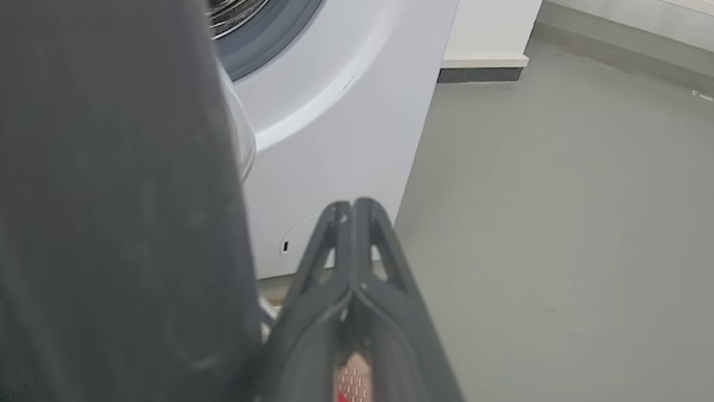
The camera is separated from the spot at pixel 696,47 by 5.6 ft.
The image puts the spot at pixel 664,154 at a depth of 4.0 ft.
The range from the camera to the spot at pixel 619,65 is 5.4 ft.
The distance between the lens and the spot at pixel 659,74 is 5.2 ft.
